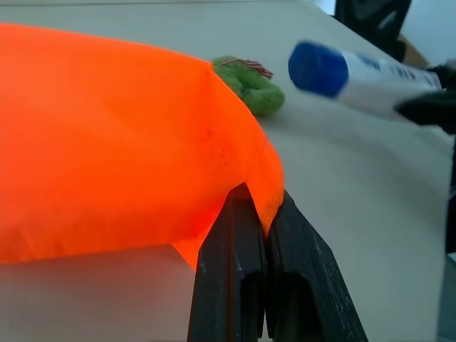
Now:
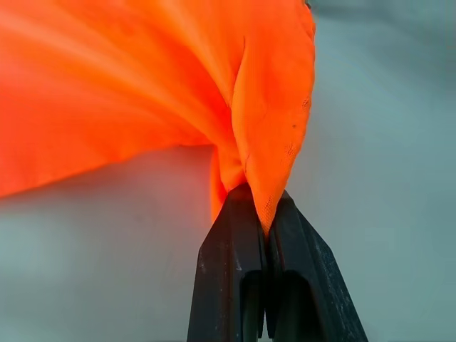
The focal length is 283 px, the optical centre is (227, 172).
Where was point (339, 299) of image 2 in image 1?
on the gripper
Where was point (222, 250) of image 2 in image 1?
on the gripper
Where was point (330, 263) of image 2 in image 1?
on the gripper
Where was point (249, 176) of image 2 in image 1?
moved
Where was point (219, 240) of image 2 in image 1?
on the gripper
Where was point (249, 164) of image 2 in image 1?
moved
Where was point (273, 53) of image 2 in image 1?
hidden
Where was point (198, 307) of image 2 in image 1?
on the gripper
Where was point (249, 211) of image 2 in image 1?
on the gripper
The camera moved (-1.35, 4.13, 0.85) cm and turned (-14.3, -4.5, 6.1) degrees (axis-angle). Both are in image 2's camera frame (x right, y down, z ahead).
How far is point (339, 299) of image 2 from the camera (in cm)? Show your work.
In image 1: it moves with the camera, so can't triangulate
Estimated depth ≈ 5.7 cm
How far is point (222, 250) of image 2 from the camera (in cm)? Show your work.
In image 1: it moves with the camera, so can't triangulate
Estimated depth ≈ 6.4 cm
